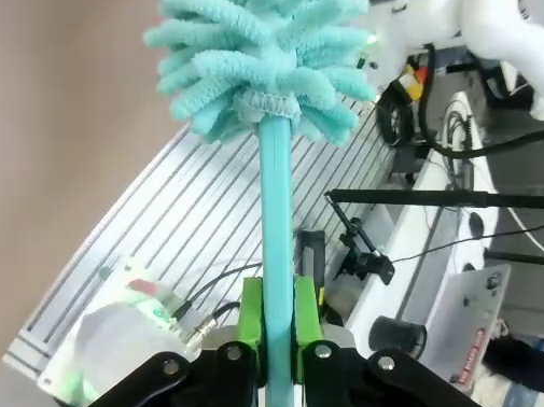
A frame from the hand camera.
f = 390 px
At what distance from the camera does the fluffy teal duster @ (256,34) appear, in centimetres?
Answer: 10.3cm from the camera.
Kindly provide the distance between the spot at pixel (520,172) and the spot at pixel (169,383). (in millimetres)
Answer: Around 3387mm, point to point.
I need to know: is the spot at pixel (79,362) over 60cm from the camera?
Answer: No.
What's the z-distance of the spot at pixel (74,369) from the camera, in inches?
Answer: 18.8in or so.
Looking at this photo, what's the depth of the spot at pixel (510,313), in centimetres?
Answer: The spot at pixel (510,313) sits about 217.4cm away.
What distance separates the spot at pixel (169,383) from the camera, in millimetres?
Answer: The depth is 94mm.
